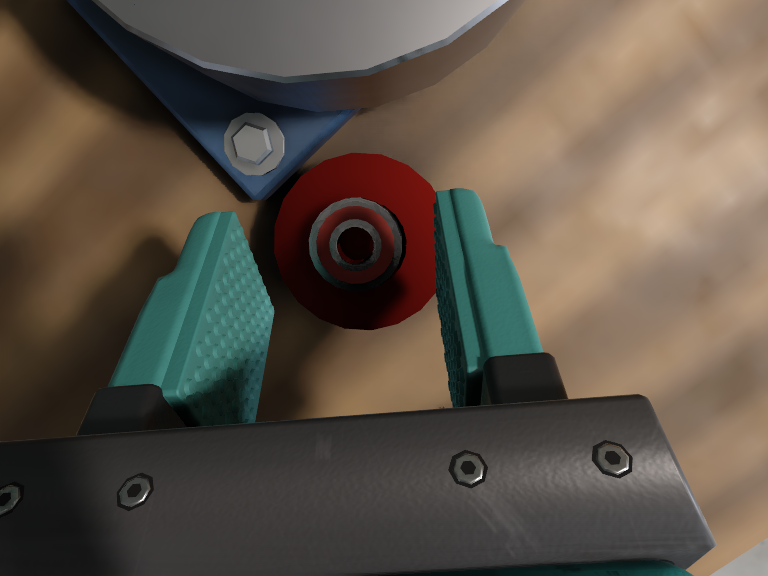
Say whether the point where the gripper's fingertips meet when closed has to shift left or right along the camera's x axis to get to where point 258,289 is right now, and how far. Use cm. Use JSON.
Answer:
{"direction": "left", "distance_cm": 2.4}

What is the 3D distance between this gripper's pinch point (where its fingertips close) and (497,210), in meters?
0.072

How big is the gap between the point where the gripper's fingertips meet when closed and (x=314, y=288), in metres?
0.039

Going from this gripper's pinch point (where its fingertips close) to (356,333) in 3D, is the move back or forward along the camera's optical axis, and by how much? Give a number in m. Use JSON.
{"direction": "forward", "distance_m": 0.057}

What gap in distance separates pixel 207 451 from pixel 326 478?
1.7 centimetres

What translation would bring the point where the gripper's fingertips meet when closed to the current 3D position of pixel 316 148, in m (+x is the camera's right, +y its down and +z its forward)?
(-0.013, -0.040, 0.037)

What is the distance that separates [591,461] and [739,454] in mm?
182

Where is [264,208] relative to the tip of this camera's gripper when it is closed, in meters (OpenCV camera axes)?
(-0.034, -0.021, 0.048)

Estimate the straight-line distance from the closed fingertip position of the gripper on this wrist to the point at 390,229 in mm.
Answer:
28

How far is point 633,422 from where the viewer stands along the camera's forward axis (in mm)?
63

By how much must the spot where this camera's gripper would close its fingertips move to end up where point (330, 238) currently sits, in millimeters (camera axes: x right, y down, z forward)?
(-7, -7, 24)

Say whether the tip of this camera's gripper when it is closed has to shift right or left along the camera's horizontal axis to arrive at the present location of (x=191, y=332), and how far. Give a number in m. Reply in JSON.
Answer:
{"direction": "left", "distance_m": 0.026}

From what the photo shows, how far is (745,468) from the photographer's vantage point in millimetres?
194

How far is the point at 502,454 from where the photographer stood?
0.062m

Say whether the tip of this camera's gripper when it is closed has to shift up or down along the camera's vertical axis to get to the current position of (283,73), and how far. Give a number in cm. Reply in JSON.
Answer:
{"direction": "up", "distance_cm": 4.2}

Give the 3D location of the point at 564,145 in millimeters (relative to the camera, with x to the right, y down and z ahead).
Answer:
(64, -50, 171)

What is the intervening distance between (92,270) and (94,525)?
0.151 m

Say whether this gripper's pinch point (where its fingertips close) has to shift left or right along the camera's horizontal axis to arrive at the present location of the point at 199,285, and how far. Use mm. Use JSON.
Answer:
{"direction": "left", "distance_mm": 28}

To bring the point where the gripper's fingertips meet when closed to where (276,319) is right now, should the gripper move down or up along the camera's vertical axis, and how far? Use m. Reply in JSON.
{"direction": "down", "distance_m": 0.021}

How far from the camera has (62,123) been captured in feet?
0.575
